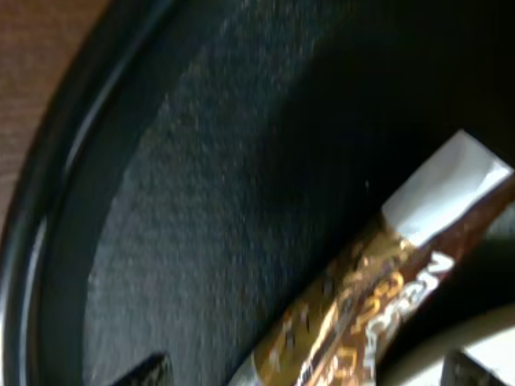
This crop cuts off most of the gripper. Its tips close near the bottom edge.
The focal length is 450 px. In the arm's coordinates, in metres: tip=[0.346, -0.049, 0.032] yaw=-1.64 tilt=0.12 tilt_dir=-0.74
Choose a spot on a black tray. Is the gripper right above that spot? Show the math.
Black tray: pixel (269, 85)
Going straight down, the gripper lands at: (302, 315)
Gap right in the picture ≈ -0.007 m
Gap up in the picture ≈ 0.057 m
Picture right, in the arm's axes = (cos(yaw), sin(yaw)) = (cos(-1.64), sin(-1.64)) = (-0.069, -0.998)
Picture up, in the arm's axes = (-sin(yaw), cos(yaw)) = (0.998, -0.069)
Move = gap right · picture right + gap up · picture up = -0.007 · (-0.069, -0.998) + 0.057 · (0.998, -0.069) = (0.057, 0.003) m
Target = tip + move = (0.346, -0.049) + (0.057, 0.003) = (0.403, -0.046) m
Distance to move = √(0.057² + 0.003²) = 0.057 m
Lined up (within 0.02 m)? 0.057 ≥ 0.02, so no
